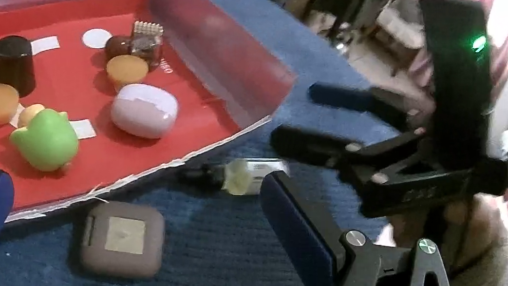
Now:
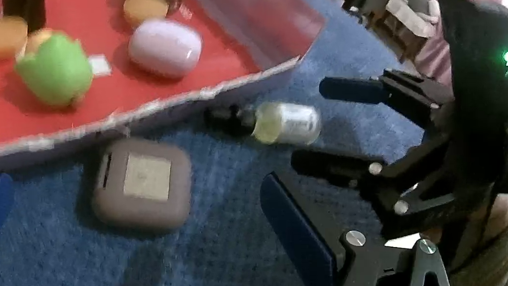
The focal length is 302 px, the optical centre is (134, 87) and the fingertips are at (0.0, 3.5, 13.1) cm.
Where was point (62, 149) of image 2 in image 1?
[53, 214]
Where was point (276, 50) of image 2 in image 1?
[251, 102]
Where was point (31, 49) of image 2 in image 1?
[24, 122]
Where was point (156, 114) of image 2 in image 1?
[132, 183]
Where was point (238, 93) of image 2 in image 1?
[210, 152]
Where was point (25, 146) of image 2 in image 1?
[21, 216]
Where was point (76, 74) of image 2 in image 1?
[63, 145]
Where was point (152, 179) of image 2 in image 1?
[129, 238]
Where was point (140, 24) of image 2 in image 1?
[122, 87]
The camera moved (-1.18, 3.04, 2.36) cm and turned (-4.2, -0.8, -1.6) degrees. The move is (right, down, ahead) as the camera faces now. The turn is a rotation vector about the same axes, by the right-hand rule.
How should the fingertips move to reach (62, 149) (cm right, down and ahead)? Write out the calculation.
In image 1: (53, 214)
Lens distortion: too large to triangulate
Estimated depth ≈ 14.1 cm
Right of the camera ≈ -3.5 cm
Down from the camera ≈ 3.0 cm
Offset = (right, down, depth) − fingertips = (-3.5, 3.0, 14.1) − (0.0, 3.5, 13.1) = (-3.5, -0.5, 1.0) cm
Between the fingers? maybe
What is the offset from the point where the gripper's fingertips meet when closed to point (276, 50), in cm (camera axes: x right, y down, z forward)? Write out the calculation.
In image 1: (251, 102)
Lens distortion: too large to triangulate
Estimated depth ≈ 24.5 cm
Right of the camera ≈ 12.5 cm
Down from the camera ≈ -3.3 cm
Offset = (right, down, depth) − fingertips = (12.5, -3.3, 24.5) − (0.0, 3.5, 13.1) = (12.5, -6.8, 11.4) cm
Between the fingers? no
